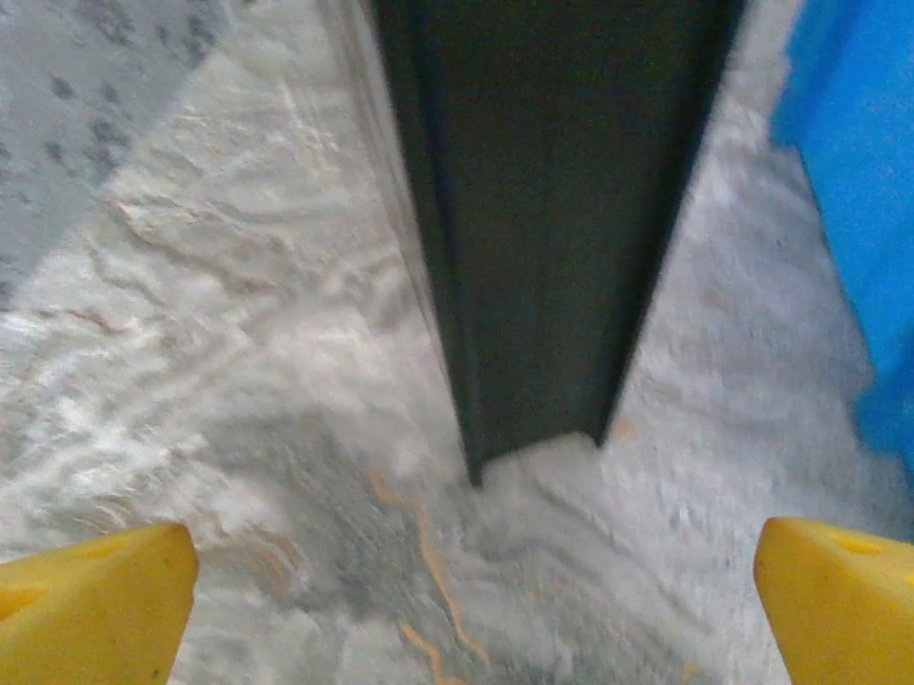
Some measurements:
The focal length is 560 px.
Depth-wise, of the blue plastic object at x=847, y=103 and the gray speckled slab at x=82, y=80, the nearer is the blue plastic object.
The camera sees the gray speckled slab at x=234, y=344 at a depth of 8 inches.
